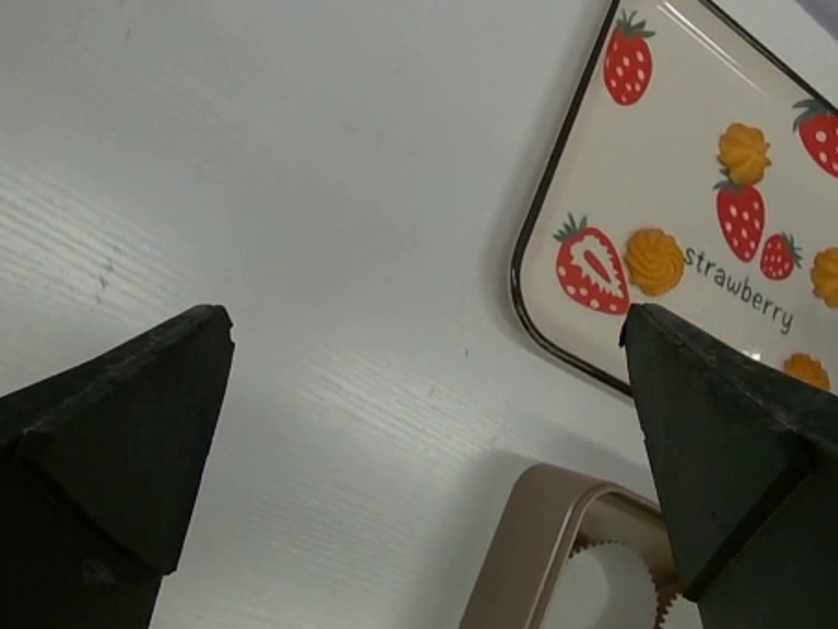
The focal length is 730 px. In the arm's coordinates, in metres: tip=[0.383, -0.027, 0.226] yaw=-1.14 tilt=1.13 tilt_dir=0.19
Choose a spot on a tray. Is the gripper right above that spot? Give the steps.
Tray: pixel (711, 191)
Where the gripper would land: (233, 346)
Error right in the picture ≈ 0.302 m
Error up in the picture ≈ 0.104 m
Picture right, in the arm's axes = (cos(yaw), sin(yaw)) = (cos(-1.14), sin(-1.14)) = (0.418, -0.909)
Picture up, in the arm's axes = (-sin(yaw), cos(yaw)) = (0.909, 0.418)
Move = error right * picture right + error up * picture up = 0.302 * (0.418, -0.909) + 0.104 * (0.909, 0.418) = (0.221, -0.231) m
Target = tip + move = (0.383, -0.027) + (0.221, -0.231) = (0.604, -0.258) m
Length of the move = sqrt(0.221^2 + (-0.231)^2) = 0.320 m
Lined up (within 0.02 m)? 0.320 >= 0.02, so no
